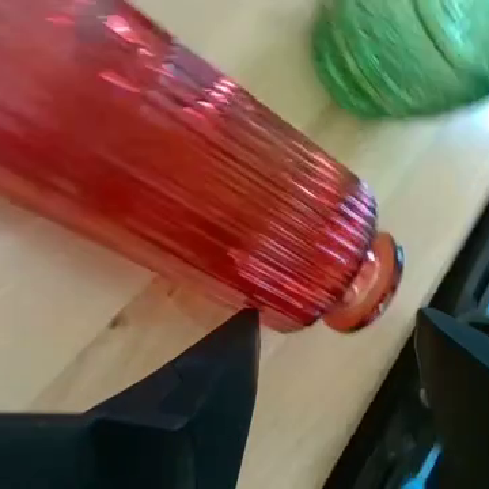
- the ribbed green vase near (414, 56) offset from gripper (L/R) (meters; count right as positive): 0.026
- vertical gripper jog to the ribbed red vase near (49, 95) in wrist frame (meters; count up as positive): 0.054
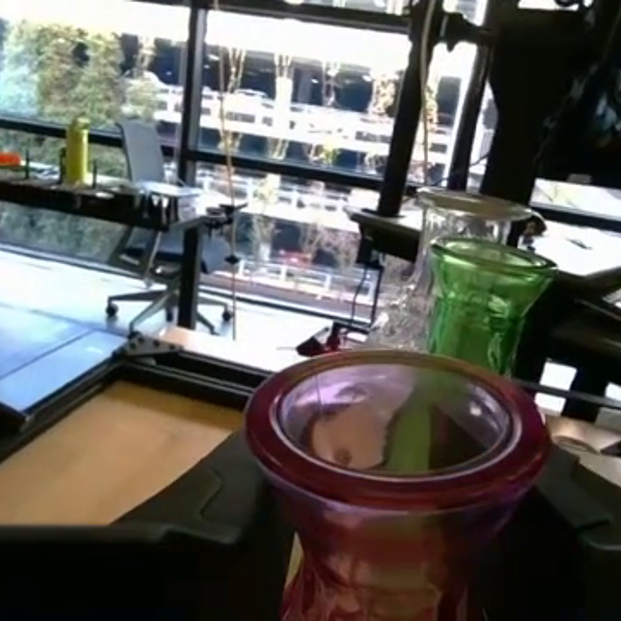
- the pink vase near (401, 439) offset from gripper (L/R) (meters; use signs: + is right): 0.004
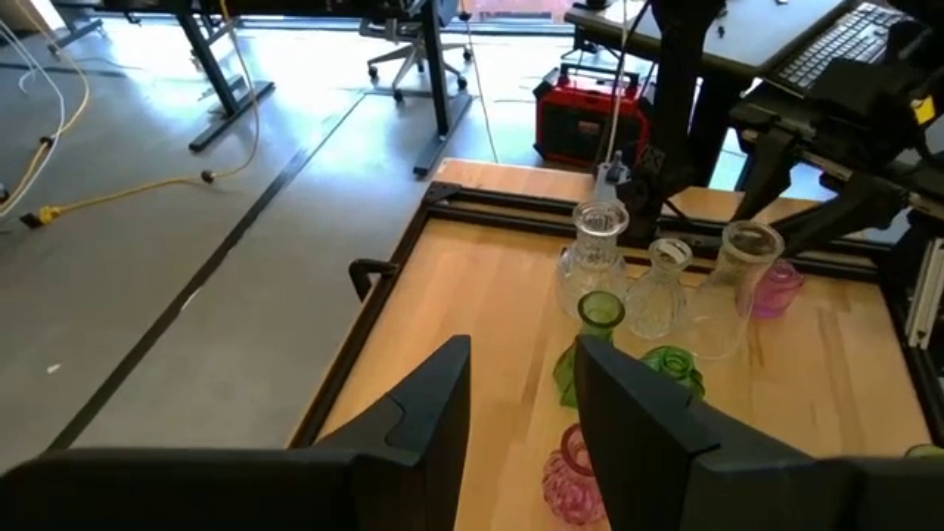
- the pink vase near (571, 491) offset from gripper (L/R) (meters; use signs: + is right): 0.064
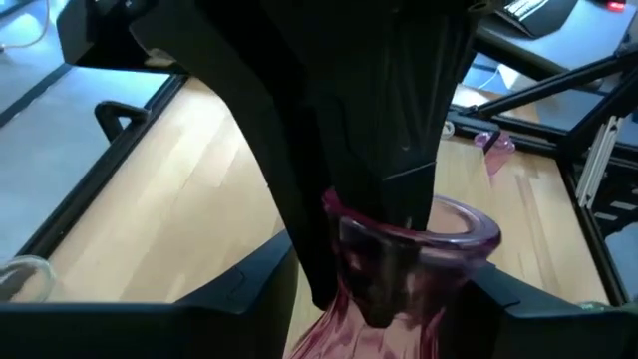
- the pink translucent bottle-shaped vase near (406, 267) offset from gripper (L/R) (meters; count right as positive): 0.008
